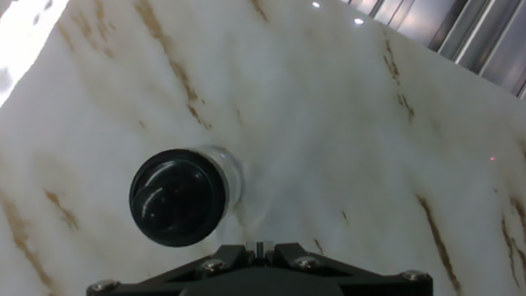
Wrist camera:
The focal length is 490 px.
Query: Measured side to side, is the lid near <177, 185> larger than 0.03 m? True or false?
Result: true
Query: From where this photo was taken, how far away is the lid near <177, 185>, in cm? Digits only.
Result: 30.1
